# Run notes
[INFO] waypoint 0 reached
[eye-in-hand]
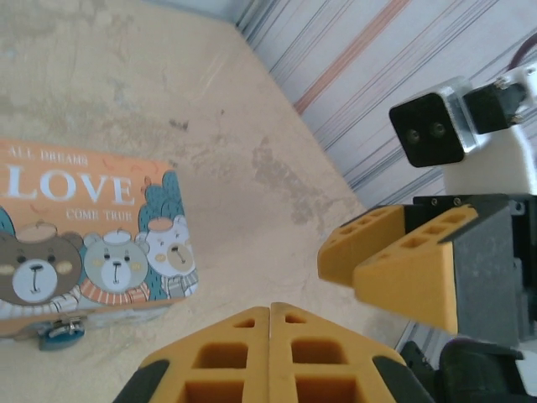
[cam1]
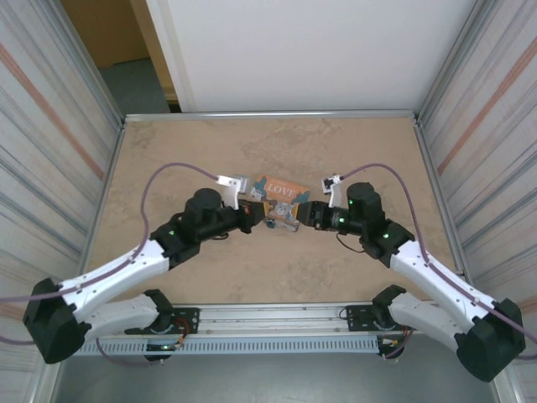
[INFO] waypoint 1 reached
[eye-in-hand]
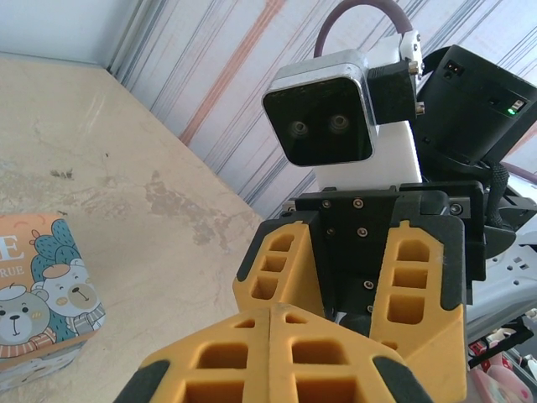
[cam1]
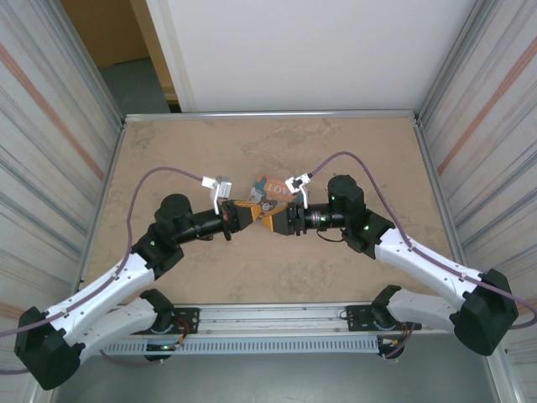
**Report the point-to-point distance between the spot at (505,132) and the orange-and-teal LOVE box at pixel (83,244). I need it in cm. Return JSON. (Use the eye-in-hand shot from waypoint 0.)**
{"answer_cm": 26.6}

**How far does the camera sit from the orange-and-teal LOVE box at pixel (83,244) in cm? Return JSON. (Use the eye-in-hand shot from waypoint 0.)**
{"answer_cm": 22.7}

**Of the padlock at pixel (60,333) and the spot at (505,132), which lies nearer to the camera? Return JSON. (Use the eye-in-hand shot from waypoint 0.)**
{"answer": "spot at (505,132)"}

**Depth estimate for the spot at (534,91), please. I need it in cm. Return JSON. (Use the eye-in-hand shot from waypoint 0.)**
{"answer_cm": 16.4}

